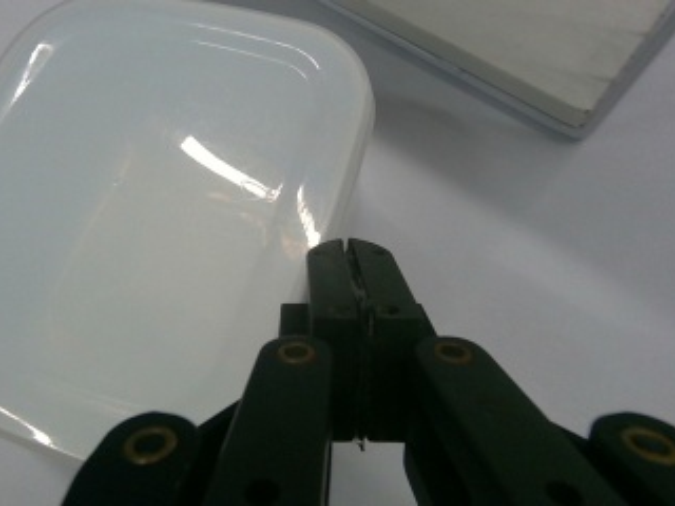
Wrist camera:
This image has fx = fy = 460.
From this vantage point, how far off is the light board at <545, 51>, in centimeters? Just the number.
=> 18.3
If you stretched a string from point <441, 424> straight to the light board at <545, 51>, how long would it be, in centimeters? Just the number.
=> 17.2
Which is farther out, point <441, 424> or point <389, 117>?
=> point <389, 117>
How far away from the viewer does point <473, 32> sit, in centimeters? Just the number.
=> 18.8
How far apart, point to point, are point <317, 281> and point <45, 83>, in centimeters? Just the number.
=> 15.0
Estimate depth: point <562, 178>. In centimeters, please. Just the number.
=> 18.2
